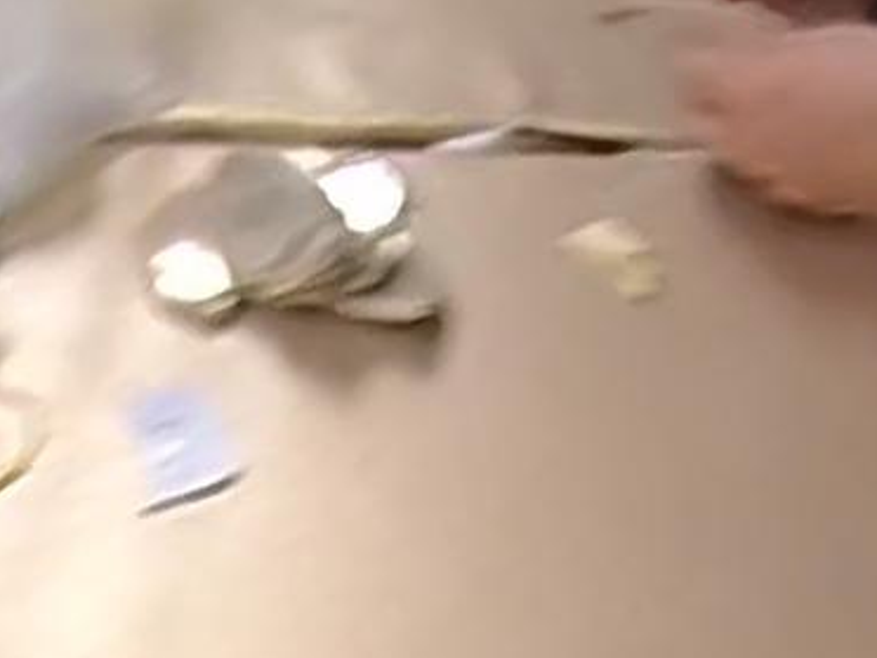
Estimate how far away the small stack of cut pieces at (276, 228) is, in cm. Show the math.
Edge pixels: (156, 300), (439, 302)
Real span ≈ 10.2 cm
Apparent span = sqrt((439 - 156)^2 + (302 - 300)^2) = 283 px
Focal length ≈ 1870 px
Depth = focal length * real span / apparent span = 1870 * 10.2 / 283 = 67.4 cm
